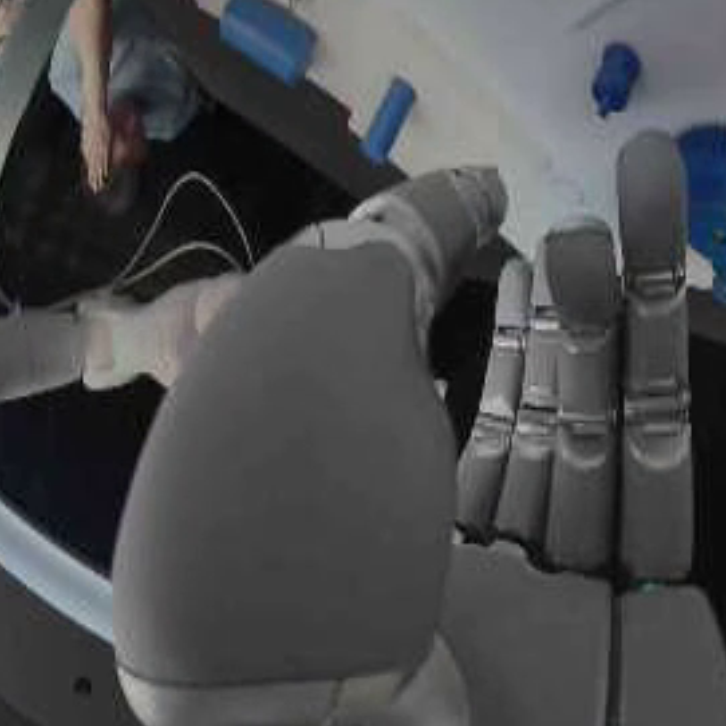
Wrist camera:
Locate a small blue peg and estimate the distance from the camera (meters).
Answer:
(614,76), 0.080 m
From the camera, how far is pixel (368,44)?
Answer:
Around 0.176 m.
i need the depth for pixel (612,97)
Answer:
About 0.082 m.
